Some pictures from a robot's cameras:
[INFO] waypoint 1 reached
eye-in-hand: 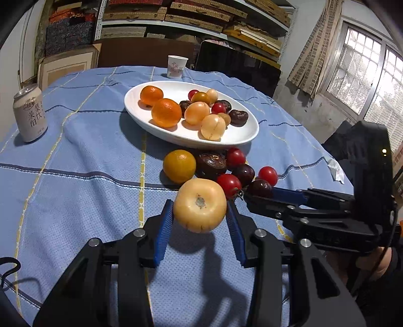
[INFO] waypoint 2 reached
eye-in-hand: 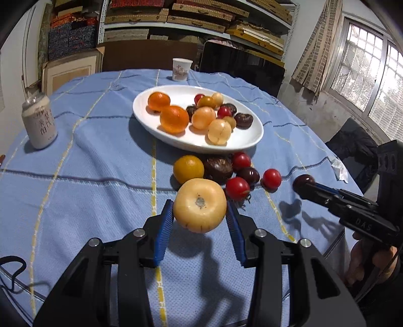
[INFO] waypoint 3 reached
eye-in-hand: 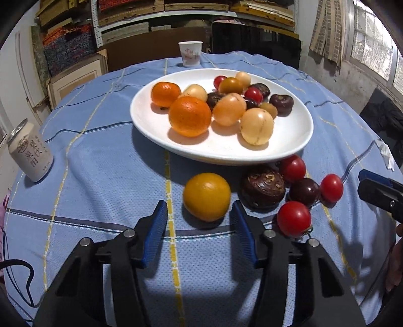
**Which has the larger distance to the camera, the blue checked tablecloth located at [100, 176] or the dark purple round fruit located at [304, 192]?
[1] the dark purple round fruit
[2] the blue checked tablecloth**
2

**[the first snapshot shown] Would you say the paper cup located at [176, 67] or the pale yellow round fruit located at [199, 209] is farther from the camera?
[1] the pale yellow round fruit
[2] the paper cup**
2

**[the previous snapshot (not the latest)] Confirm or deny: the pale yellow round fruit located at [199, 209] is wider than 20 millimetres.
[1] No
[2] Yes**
2

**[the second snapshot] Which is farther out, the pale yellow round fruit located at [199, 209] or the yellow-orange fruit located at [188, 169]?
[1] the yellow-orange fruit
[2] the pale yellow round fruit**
1

